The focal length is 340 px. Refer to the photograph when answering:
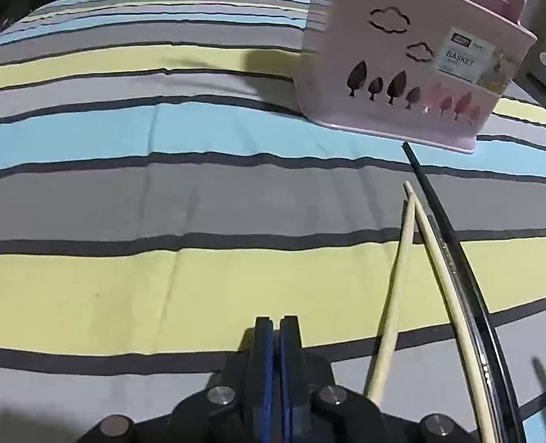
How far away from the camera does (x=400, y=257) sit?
0.16m

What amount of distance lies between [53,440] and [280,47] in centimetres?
31.6

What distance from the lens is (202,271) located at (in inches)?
5.31

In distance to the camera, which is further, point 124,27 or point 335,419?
point 124,27

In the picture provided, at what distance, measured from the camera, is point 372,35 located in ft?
0.56

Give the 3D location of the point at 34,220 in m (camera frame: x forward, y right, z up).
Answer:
(0.134, -0.113, 0.002)

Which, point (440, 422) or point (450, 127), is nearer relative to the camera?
point (440, 422)

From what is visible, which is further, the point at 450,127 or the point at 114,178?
the point at 450,127

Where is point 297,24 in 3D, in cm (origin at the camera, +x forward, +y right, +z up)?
(32.8, 2.6, 21.4)

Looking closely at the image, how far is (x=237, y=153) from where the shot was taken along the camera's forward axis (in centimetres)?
18.0

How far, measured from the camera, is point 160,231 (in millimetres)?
143

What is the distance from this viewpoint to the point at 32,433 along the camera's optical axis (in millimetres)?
81

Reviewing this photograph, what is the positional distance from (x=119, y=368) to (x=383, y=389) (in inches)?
3.83

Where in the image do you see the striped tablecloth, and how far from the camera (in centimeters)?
[111,201], 14.8 centimeters

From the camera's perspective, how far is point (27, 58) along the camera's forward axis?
22.8 centimetres

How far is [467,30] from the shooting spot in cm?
15.9

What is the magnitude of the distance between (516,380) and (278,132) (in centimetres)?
18.8

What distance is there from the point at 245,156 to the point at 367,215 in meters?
0.07

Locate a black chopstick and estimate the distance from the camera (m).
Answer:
[452, 234], 0.170 m

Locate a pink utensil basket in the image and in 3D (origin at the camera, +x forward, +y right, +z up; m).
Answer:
[412,62], at (0.182, 0.085, 0.098)
